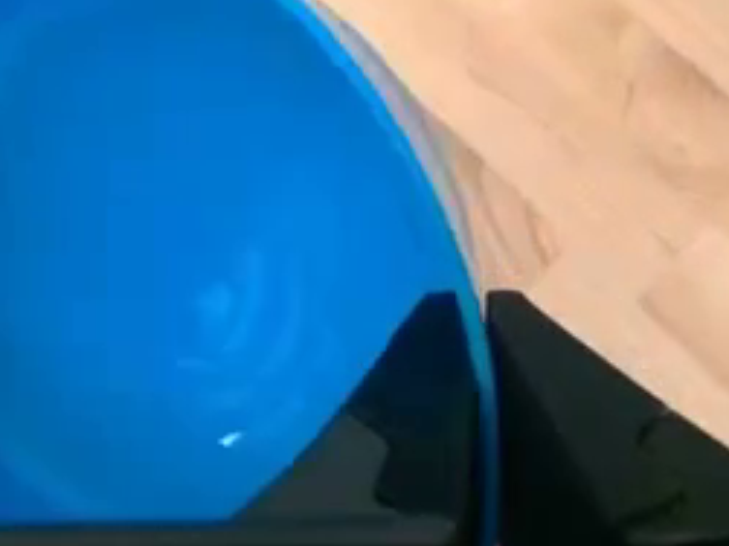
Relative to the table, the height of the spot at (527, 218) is 0.0 centimetres.
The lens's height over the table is 40.5 centimetres.
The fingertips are 29.3 centimetres off the table.
